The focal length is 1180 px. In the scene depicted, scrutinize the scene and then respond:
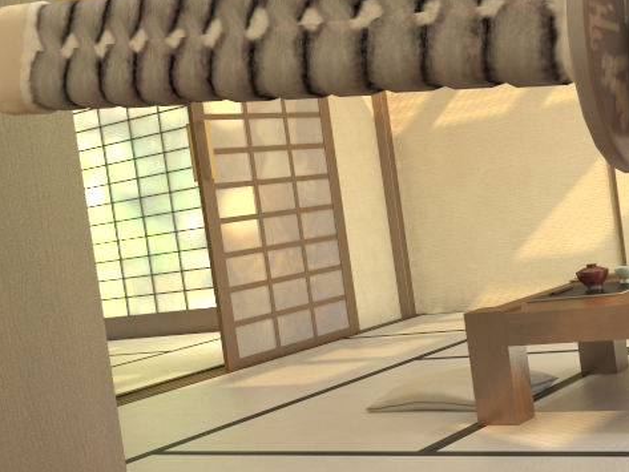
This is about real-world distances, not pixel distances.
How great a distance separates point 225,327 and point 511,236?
223 centimetres

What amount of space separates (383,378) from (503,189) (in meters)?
2.74

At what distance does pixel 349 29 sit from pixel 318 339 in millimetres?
6424

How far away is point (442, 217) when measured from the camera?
7.69 meters

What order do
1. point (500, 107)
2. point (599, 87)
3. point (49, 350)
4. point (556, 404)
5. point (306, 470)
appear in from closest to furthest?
1. point (599, 87)
2. point (49, 350)
3. point (306, 470)
4. point (556, 404)
5. point (500, 107)

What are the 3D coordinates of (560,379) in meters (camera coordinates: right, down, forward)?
(0.88, 0.52, 4.37)

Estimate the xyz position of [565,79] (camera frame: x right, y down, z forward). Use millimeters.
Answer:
(65, -41, 322)

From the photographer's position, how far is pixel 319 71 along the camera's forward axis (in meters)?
0.35

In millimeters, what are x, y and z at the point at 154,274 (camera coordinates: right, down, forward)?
(-1222, 294, 8991)

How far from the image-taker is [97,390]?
125 centimetres

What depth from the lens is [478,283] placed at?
24.9ft

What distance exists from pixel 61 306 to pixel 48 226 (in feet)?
0.28

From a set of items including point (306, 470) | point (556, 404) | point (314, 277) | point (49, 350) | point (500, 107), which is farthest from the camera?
point (500, 107)

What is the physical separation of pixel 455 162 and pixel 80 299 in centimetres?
649

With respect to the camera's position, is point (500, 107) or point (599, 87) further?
point (500, 107)

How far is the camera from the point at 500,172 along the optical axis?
7461 mm

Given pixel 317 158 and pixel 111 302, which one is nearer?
pixel 317 158

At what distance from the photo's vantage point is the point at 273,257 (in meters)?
6.47

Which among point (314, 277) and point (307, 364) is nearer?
point (307, 364)

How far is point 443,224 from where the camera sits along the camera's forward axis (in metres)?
7.69

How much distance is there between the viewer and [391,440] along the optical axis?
3615 millimetres

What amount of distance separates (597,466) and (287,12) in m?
2.77

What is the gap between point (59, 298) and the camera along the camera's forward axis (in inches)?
47.8
